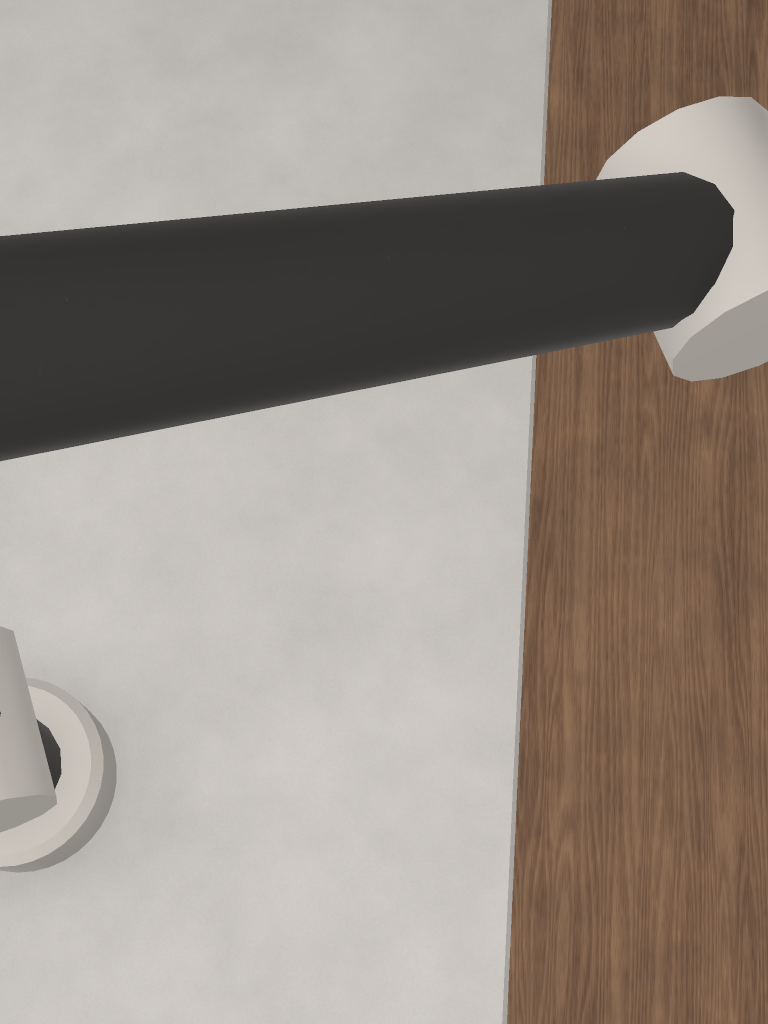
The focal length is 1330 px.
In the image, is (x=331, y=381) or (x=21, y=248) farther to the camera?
(x=331, y=381)

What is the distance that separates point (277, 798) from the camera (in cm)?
54.5

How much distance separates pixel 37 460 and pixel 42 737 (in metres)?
0.152

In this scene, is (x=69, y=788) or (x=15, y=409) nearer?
(x=15, y=409)

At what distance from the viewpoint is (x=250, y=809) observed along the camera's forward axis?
54.3 cm

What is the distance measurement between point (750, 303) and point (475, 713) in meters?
0.250

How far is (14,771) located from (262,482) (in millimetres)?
198

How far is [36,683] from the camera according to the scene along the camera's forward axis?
0.528 metres

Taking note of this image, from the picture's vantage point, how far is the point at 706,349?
37.9 cm

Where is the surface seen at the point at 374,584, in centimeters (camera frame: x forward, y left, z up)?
(57.5, 0.4, -3.1)

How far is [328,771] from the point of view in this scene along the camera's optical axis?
54.8cm

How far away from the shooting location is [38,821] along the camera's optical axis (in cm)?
50.8

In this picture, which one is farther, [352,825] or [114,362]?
[352,825]

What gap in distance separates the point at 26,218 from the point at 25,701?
0.280 m

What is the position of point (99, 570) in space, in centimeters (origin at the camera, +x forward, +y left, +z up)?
(57.8, 12.4, -2.5)

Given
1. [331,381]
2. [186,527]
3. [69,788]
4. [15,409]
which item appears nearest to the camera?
[15,409]

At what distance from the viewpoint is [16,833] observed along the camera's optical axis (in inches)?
19.93

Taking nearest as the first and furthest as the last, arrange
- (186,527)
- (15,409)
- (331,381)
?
1. (15,409)
2. (331,381)
3. (186,527)

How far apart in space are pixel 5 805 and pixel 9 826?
37 mm

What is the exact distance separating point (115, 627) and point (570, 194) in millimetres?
313

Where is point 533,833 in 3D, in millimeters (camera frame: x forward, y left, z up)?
(1355, -152, -328)

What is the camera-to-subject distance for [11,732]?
43.8 cm

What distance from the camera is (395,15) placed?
0.676 metres
